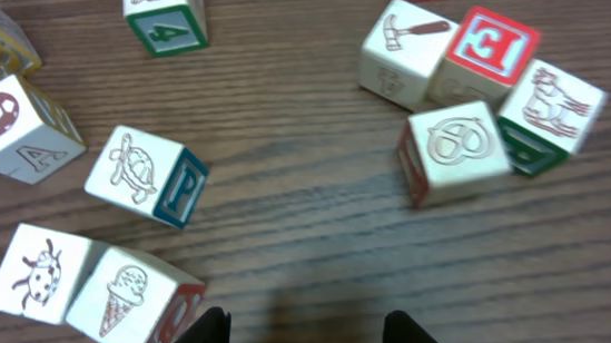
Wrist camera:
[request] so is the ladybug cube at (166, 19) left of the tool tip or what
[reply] Yes.
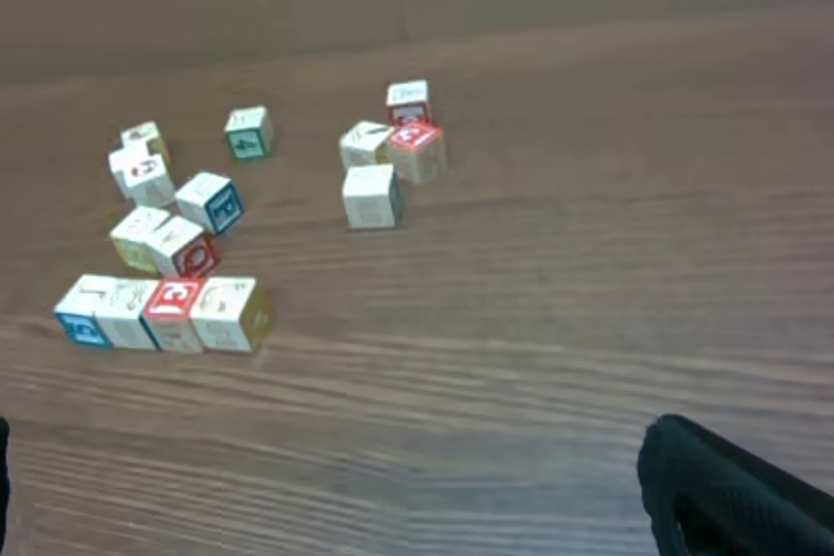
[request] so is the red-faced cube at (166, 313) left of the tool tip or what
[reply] Yes.
